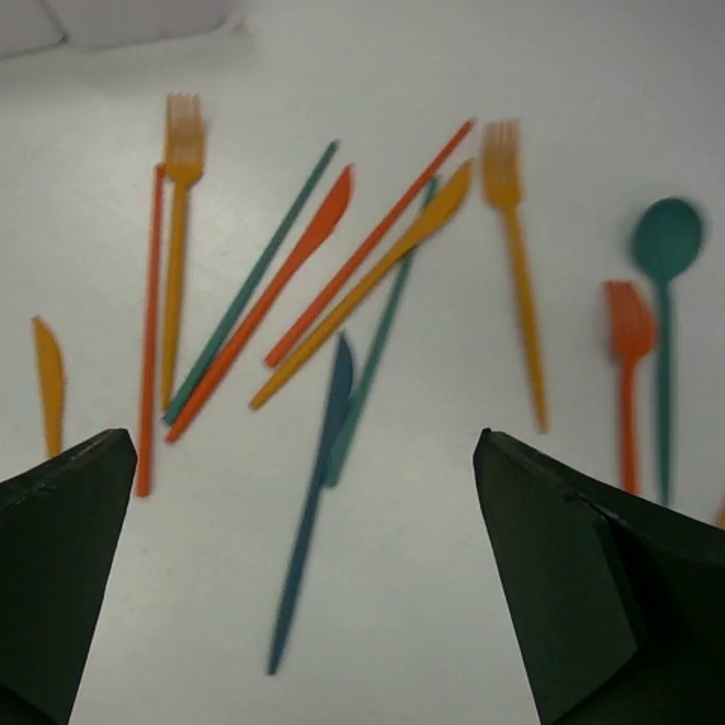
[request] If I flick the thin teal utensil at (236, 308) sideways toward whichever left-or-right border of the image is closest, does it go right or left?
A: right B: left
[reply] B
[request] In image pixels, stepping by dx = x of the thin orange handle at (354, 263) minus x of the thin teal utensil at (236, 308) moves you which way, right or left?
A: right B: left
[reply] A
